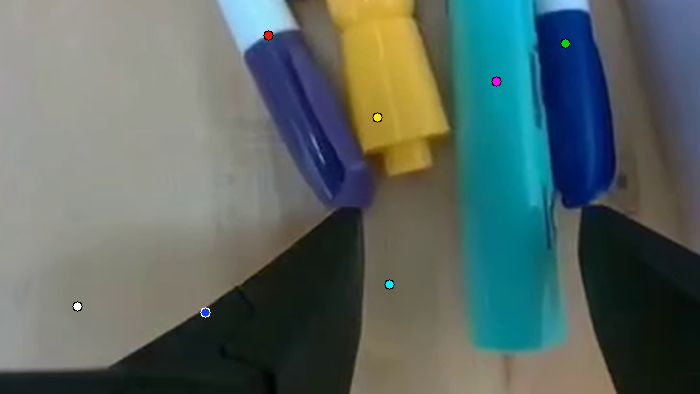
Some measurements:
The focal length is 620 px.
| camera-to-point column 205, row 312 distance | 7.1 cm |
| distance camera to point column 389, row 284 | 12.6 cm |
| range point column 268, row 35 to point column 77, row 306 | 6.5 cm |
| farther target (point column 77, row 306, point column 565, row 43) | point column 77, row 306 |
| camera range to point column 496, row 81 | 10.7 cm |
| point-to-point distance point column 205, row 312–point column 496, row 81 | 6.4 cm |
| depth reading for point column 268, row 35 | 11.8 cm |
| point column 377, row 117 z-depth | 11.4 cm |
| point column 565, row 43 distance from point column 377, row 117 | 3.8 cm |
